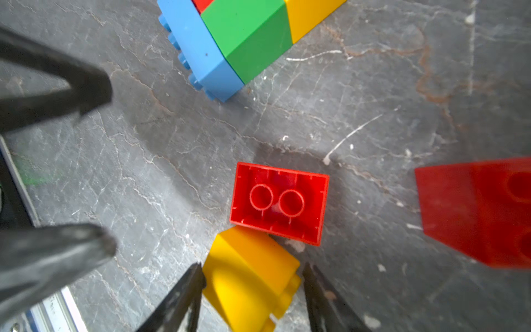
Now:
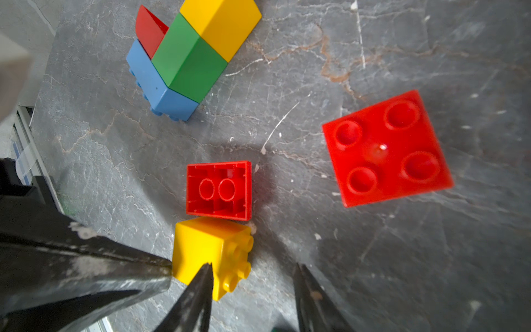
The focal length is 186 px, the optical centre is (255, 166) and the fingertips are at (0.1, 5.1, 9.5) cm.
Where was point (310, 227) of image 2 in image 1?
[374, 256]
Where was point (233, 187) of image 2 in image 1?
[300, 202]
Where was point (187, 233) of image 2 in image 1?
[237, 250]
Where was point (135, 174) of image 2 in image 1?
[140, 152]
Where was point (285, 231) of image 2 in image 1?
[341, 255]
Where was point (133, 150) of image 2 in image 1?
[138, 122]
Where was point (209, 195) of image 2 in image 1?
[264, 205]
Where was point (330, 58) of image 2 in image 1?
[430, 73]
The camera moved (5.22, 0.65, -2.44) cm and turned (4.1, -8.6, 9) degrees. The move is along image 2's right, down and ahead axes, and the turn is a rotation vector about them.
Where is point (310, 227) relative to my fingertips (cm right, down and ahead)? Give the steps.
In image 1: (374, 256)
Lens distortion: small
With the camera's turn undone = (374, 256) rotated by (-4.1, 8.6, -9) degrees = (440, 260)
Shift in x = 440 - 310 = 130 px
Pixels from centre = 440 - 255 = 185 px
Depth = (focal length * move right - pixels from centre * move ahead) / shift = (186 * 5.22 - 185 * (-2.44)) / 130 = (970.92 - (-451.4)) / 130 = 1422.32 / 130 = 10.9 cm
Right of the camera: about 3.2 cm
Down from the camera: about 3.3 cm
From the fingertips = (right, down, depth) - fingertips = (3.2, 3.3, 10.9) - (0.1, 5.1, 9.5) = (3.1, -1.8, 1.4) cm
Would the fingertips close on that exact spot? no
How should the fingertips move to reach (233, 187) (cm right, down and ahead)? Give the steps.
In image 1: (300, 202)
Lens distortion: small
With the camera's turn undone = (300, 202) rotated by (-4.1, 8.6, -9) degrees = (338, 208)
Shift in x = 338 - 233 = 105 px
Pixels from centre = 338 - 255 = 83 px
Depth = (focal length * move right - pixels from centre * move ahead) / shift = (186 * 5.22 - 83 * (-2.44)) / 105 = (970.92 - (-202.52)) / 105 = 1173.44 / 105 = 11.2 cm
Right of the camera = (x - centre x) * depth / focal length = (233 - 255) * 11.2 / 186 = -1.3 cm
Down from the camera = (y - centre y) * depth / focal length = (187 - 166) * 11.2 / 186 = 1.3 cm
From the fingertips = (right, down, depth) - fingertips = (-1.3, 1.3, 11.2) - (0.1, 5.1, 9.5) = (-1.4, -3.8, 1.7) cm
Would the fingertips close on that exact spot? no
